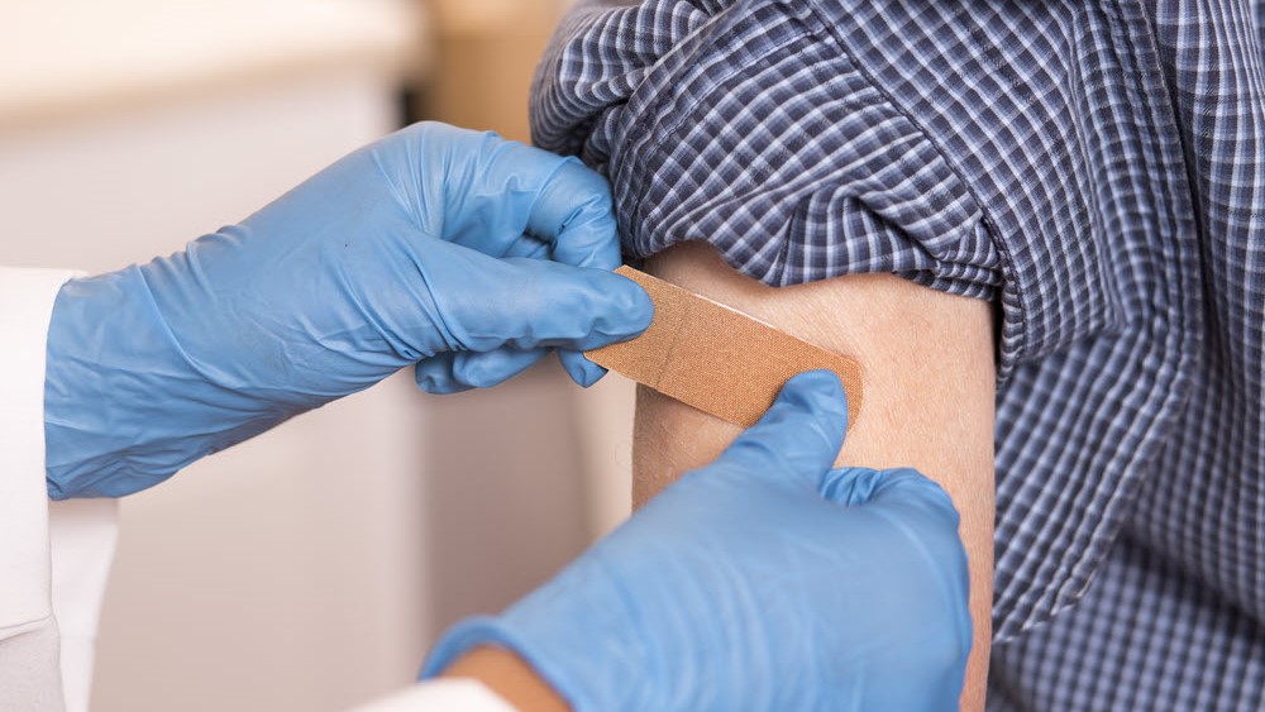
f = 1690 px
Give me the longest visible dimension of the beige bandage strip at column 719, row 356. My estimate is 0.074 m.
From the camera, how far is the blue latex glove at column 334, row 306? The depth is 0.487 m.
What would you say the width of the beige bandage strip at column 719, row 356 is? The beige bandage strip at column 719, row 356: about 0.029 m.
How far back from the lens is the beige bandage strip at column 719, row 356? Estimated at 0.447 m.
